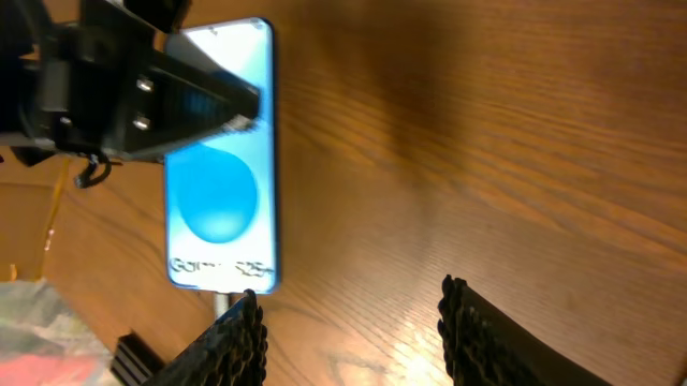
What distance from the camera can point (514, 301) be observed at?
299 mm

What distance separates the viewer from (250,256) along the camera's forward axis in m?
0.202

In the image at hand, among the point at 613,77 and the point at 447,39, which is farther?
the point at 447,39

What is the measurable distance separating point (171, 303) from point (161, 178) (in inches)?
7.75

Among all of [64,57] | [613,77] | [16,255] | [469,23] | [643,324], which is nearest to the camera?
[64,57]

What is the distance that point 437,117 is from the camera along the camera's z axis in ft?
1.136

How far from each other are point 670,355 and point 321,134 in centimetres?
35.8

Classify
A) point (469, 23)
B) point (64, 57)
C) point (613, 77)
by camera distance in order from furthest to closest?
1. point (469, 23)
2. point (613, 77)
3. point (64, 57)

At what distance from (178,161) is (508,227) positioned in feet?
0.882

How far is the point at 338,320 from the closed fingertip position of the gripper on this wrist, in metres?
0.306

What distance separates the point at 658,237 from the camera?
0.842ft

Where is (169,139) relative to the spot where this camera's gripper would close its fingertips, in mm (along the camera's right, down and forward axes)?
(-94, -63, 96)

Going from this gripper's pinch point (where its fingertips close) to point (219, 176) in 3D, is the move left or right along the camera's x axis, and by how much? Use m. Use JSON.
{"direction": "left", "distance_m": 0.070}

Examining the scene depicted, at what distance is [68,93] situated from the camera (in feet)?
0.568

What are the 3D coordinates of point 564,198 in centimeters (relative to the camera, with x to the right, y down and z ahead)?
(18.6, 0.6, 28.8)

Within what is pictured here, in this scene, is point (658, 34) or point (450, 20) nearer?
point (658, 34)

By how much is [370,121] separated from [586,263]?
0.236 m

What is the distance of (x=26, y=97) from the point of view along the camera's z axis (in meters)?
0.207

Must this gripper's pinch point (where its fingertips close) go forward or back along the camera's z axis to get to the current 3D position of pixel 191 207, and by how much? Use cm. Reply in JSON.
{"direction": "forward", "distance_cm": 11.5}

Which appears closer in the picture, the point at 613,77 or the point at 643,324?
the point at 643,324

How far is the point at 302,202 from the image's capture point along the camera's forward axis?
418 mm

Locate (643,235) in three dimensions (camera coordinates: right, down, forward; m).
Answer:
(0.229, 0.033, 0.261)

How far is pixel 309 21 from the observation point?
435 millimetres

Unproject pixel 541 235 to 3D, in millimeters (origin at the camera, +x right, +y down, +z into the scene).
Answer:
(171, 37, 294)

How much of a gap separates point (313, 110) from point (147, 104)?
0.247 metres

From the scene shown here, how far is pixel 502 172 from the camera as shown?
31.3 centimetres

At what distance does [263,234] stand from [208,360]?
0.449 feet
